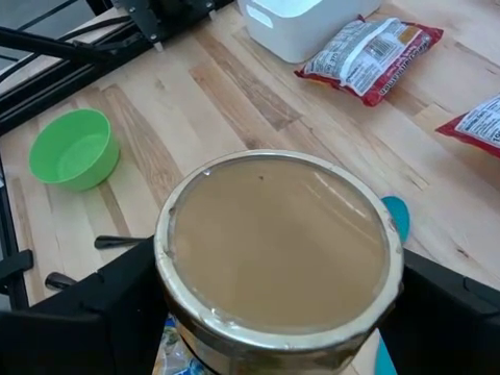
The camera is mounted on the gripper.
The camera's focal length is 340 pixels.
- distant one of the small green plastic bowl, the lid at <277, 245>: The small green plastic bowl.
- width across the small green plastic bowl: 11.4 centimetres.
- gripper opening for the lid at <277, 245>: 5.9 centimetres.
